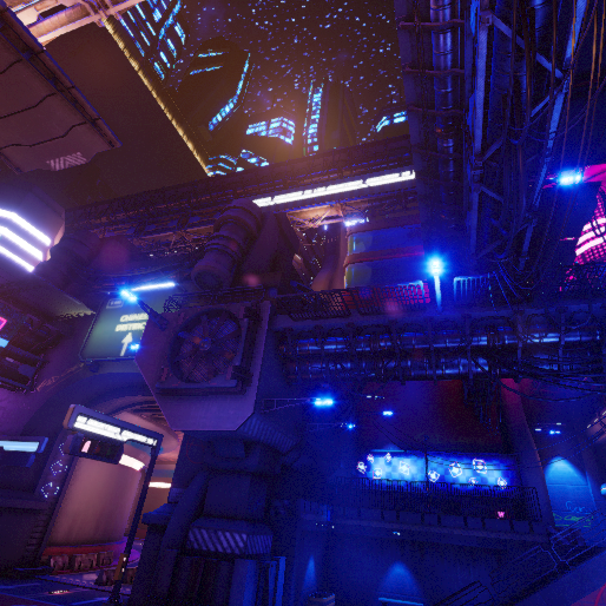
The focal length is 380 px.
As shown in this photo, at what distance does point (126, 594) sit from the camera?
73.4 feet

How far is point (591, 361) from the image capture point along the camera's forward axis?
1514 centimetres

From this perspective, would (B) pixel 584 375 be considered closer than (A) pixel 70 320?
Yes

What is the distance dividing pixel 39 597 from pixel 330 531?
16.1m

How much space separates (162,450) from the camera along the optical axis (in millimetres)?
45768

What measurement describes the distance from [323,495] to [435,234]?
1830 centimetres

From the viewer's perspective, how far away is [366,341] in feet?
57.8

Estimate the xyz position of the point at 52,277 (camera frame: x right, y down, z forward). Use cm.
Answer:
(-2034, -213, 3113)

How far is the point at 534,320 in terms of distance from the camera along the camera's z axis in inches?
616

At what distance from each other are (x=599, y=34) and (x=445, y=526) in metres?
25.1

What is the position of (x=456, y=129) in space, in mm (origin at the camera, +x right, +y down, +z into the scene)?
(5972, -6773, 14296)

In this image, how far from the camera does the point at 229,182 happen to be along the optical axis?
56087mm

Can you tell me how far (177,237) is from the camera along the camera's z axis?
57789 mm

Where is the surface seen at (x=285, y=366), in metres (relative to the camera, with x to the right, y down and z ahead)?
(-0.87, 3.21, 19.59)

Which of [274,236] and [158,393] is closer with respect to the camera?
[158,393]

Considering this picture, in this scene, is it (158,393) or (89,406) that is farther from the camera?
(89,406)

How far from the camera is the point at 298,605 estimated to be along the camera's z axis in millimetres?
19767

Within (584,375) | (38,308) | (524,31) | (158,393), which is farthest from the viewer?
(38,308)

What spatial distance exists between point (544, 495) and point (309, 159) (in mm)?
44400

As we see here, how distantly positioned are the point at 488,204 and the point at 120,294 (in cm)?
2667

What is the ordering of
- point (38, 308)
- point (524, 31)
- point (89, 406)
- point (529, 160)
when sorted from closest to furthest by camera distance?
point (524, 31) < point (529, 160) < point (38, 308) < point (89, 406)

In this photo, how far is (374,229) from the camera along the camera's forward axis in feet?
152

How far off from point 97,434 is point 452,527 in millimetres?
20522
